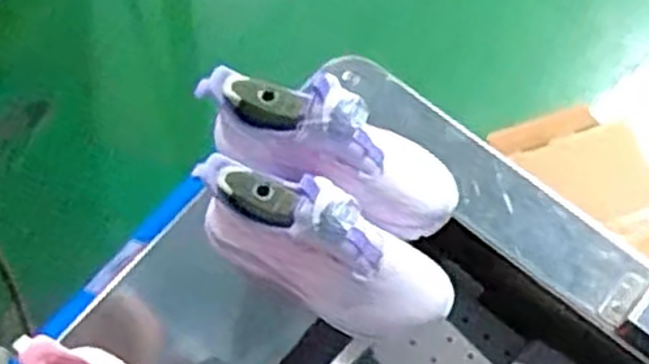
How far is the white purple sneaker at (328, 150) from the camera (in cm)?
74.1
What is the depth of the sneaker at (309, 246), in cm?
72.0
